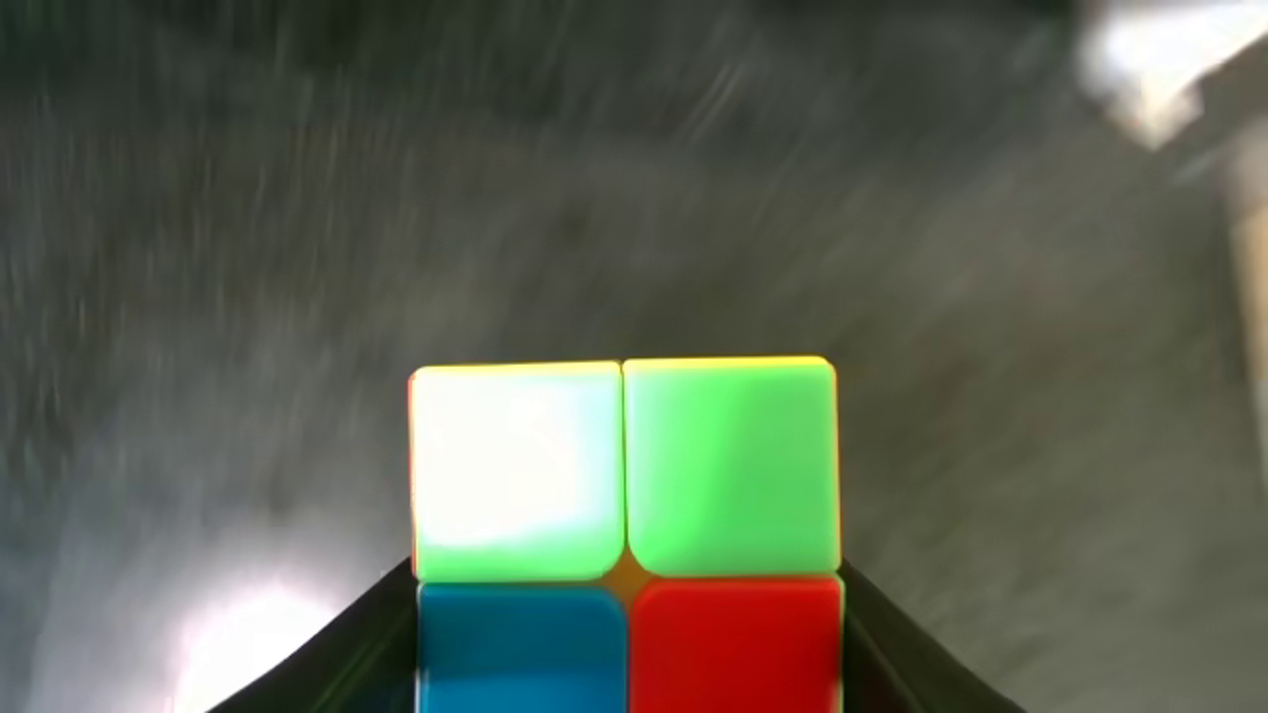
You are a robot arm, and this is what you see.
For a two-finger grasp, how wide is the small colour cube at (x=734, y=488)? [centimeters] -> 2.5
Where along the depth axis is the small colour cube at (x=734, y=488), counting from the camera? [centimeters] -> 7.8
